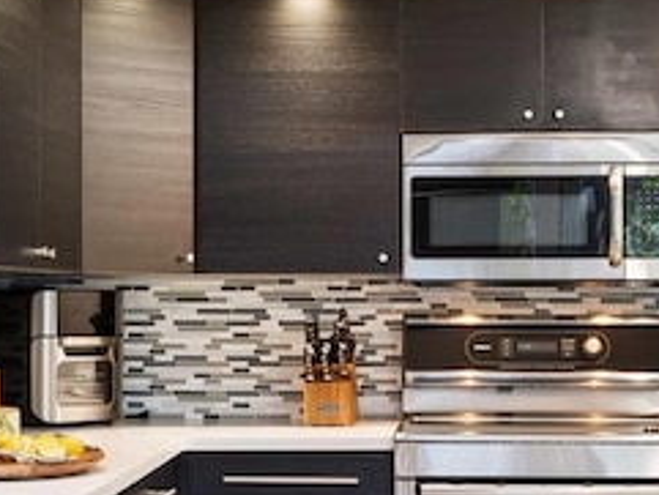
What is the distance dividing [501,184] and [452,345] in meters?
0.50

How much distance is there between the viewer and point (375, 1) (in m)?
4.02

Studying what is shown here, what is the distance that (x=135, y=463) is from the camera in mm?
3256

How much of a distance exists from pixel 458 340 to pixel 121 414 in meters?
1.05

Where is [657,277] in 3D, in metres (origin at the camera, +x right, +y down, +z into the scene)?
(0.91, 0.08, 3.93)

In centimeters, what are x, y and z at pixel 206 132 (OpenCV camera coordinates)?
(-34, -32, 405)

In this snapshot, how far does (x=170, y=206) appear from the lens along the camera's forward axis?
4001 millimetres

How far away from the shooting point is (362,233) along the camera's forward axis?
402 cm

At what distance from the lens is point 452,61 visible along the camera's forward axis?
3.99m

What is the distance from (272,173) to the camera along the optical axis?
4.04 m

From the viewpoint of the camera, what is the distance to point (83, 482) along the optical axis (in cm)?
292

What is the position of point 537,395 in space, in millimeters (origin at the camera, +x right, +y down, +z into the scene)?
(599, 425, 4064)

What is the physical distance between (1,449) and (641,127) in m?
1.96

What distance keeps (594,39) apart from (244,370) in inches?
56.5

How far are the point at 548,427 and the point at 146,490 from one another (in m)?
1.20

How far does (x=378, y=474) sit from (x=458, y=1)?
52.4 inches

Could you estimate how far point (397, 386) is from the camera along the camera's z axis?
4.30 meters

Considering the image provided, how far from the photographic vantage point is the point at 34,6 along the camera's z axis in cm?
345
